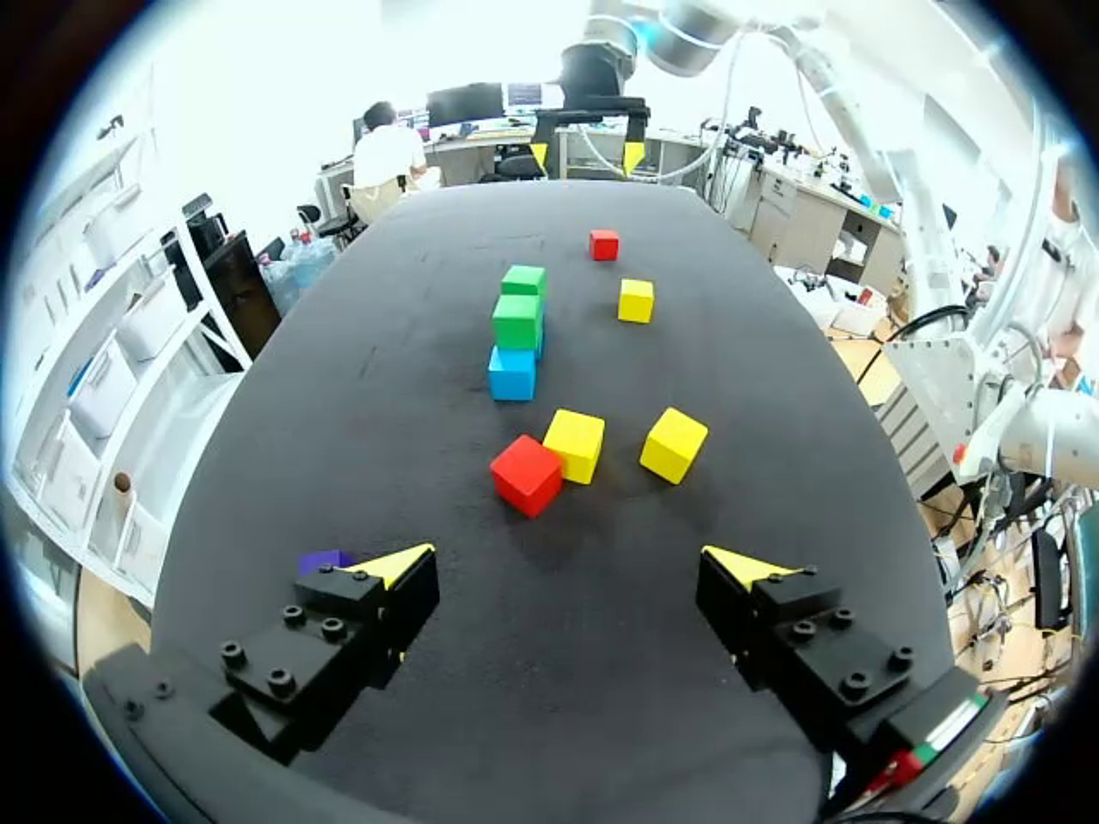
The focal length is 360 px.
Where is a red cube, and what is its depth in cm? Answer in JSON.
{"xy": [524, 474], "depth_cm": 19.5}
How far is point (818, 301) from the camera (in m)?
1.54
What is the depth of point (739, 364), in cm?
30.2
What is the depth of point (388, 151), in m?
1.43
